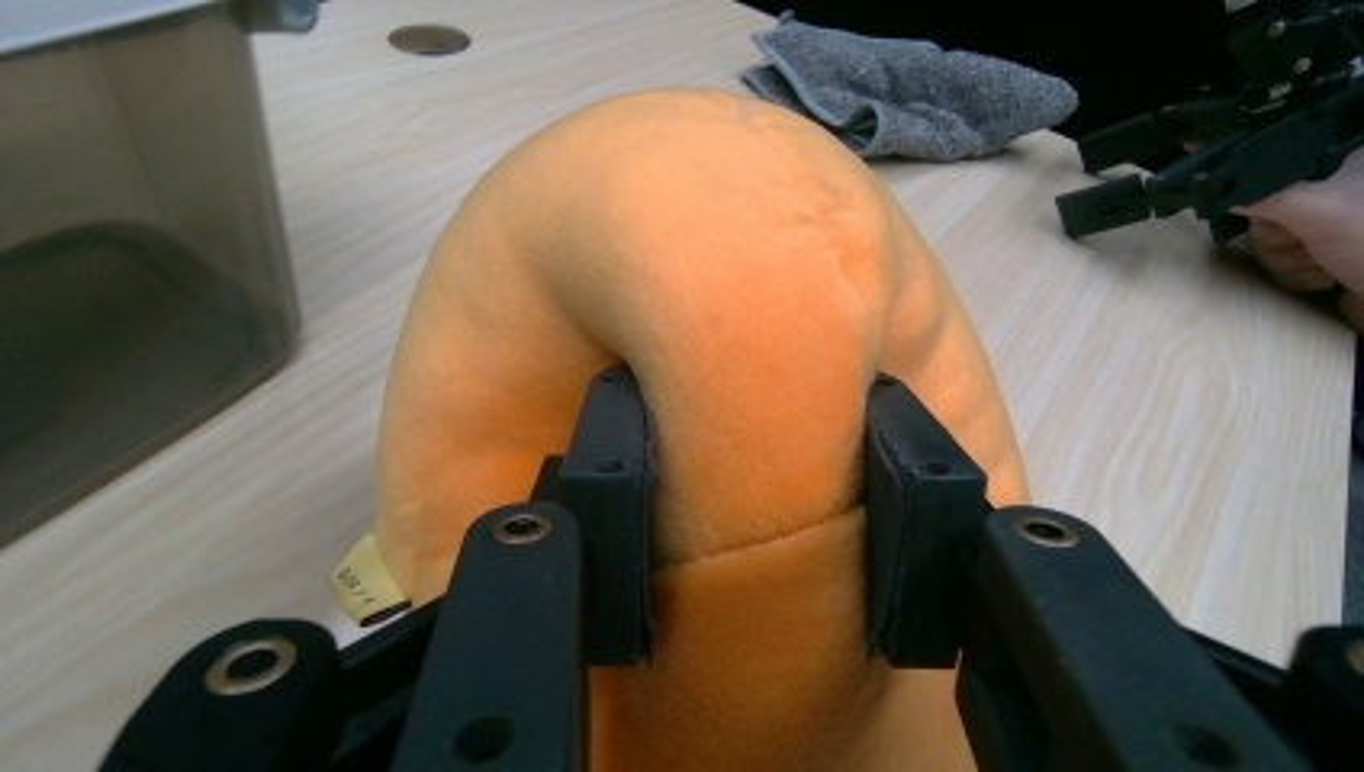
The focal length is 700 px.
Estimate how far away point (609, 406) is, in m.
0.089
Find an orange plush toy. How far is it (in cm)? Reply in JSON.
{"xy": [680, 242], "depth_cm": 8.8}
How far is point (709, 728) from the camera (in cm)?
8.5
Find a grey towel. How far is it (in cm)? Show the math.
Position in the image: (924, 104)
Endpoints: (751, 70), (1041, 128)
Apparent size = √((1041 − 751)² + (128 − 70)²) = 296 px
Actual size ≈ 18.0 cm
Depth = focal length × actual size / apparent size = 700 × 18.0 / 296 = 42.6 cm
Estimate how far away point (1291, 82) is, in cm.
31.3
